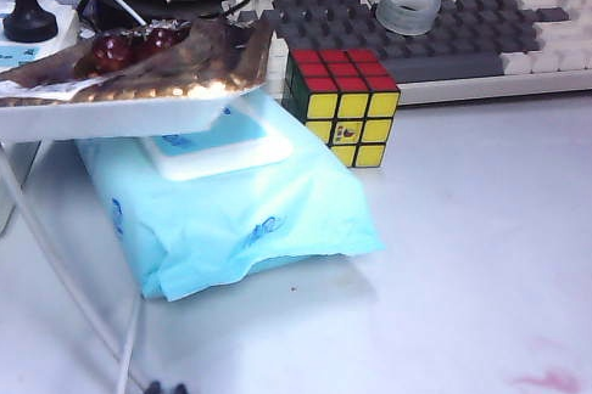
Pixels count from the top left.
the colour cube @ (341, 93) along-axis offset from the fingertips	23.4 cm
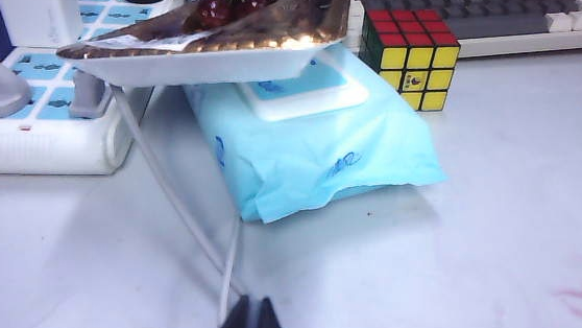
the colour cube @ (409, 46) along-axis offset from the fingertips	23.5 cm
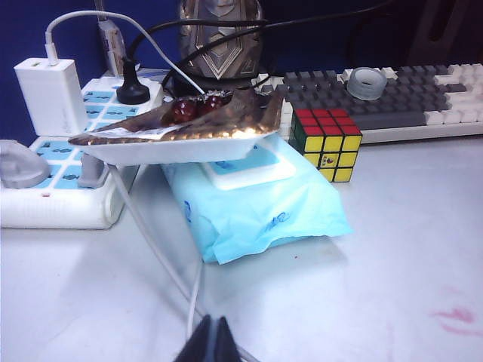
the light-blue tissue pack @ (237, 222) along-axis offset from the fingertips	13.5 cm
